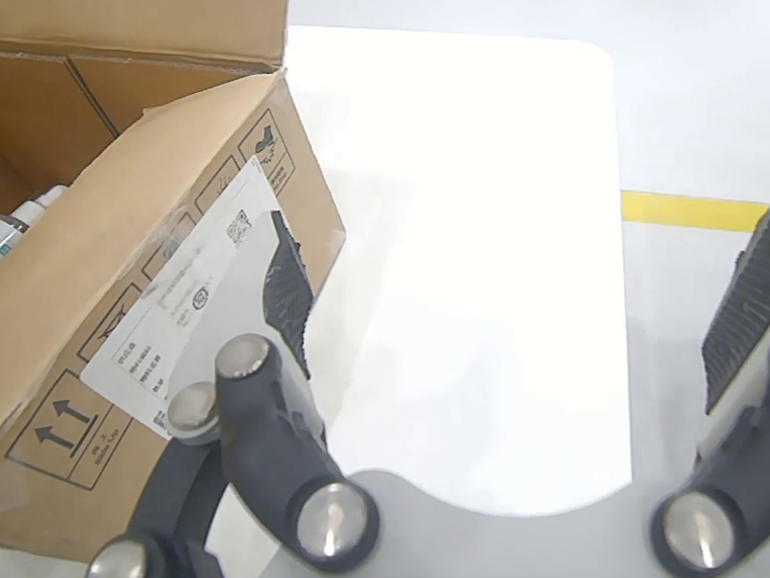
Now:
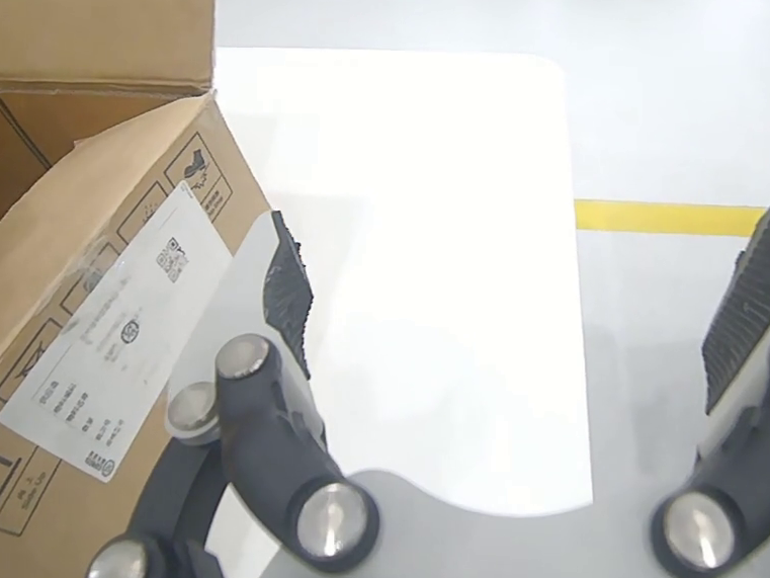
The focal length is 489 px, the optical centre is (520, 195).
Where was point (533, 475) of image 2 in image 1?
[577, 460]
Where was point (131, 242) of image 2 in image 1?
[206, 212]
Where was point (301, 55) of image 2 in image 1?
[354, 34]
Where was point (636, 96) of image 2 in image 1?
[679, 87]
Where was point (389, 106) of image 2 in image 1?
[439, 88]
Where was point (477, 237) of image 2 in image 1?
[525, 222]
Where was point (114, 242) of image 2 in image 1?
[192, 212]
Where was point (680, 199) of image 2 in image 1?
[719, 194]
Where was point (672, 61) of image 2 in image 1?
[717, 52]
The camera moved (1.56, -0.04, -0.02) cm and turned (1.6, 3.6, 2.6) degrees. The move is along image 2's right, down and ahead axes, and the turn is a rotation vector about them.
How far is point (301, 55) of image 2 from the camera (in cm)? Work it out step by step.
Match in image 1: (354, 34)
Lens distortion: small
Corrected for the turn = (354, 34) rotated by (-1.6, -3.6, -2.6) degrees = (314, 54)
Disparity in x = 314 - 301 = 13 px
Pixels from centre = 314 - 520 = -206 px
Depth = (focal length × move right - pixels from centre × move ahead) / disparity = (489 × 1.56 - (-206) × (-0.02)) / 13 = (762.84 - 4.12) / 13 = 758.72 / 13 = 58.4 cm
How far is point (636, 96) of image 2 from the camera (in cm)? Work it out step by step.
Match in image 1: (679, 87)
Lens distortion: small
Corrected for the turn = (679, 87) rotated by (-1.6, -3.6, -2.6) degrees = (640, 97)
Disparity in x = 640 - 636 = 4 px, too small to triangulate
Estimated depth ≈ 157.7 cm
